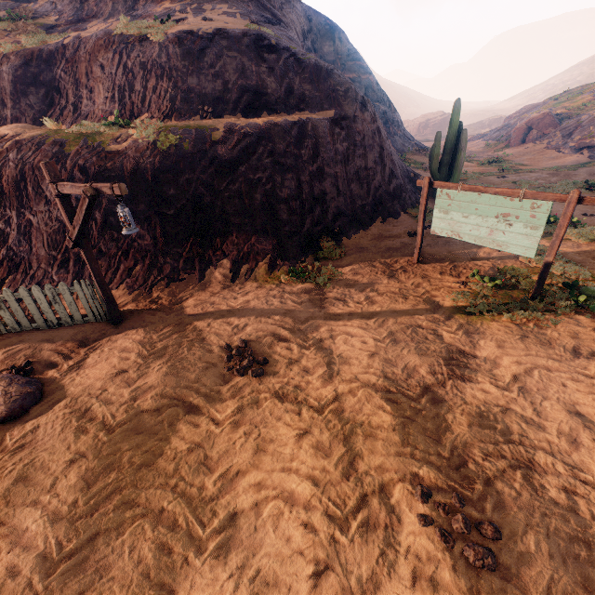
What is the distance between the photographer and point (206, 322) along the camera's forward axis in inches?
237

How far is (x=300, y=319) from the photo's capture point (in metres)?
6.15

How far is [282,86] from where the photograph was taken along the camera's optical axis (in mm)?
11586

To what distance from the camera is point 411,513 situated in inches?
119

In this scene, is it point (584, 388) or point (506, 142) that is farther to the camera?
point (506, 142)

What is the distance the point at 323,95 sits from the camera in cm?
1206

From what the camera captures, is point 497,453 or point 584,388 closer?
point 497,453

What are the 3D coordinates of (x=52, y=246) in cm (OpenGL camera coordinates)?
(-615, 127, -747)

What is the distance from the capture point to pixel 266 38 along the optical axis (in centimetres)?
1209

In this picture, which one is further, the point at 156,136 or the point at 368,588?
the point at 156,136

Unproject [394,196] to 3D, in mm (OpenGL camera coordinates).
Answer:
(4108, 4265, -12578)

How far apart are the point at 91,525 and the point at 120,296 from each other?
506 cm

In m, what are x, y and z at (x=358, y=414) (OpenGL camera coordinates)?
(0.85, -1.62, -4.13)

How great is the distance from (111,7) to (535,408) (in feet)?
82.2

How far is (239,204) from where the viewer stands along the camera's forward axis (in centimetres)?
835

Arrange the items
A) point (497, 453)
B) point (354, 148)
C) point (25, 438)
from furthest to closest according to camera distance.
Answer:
1. point (354, 148)
2. point (25, 438)
3. point (497, 453)

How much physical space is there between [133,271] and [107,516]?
18.3ft

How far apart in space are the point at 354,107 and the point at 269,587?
547 inches

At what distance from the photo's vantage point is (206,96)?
34.7 feet

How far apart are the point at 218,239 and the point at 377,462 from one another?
21.2 ft

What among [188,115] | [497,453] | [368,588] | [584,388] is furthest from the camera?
[188,115]

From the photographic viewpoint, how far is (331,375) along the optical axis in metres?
4.81

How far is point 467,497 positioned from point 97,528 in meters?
3.87
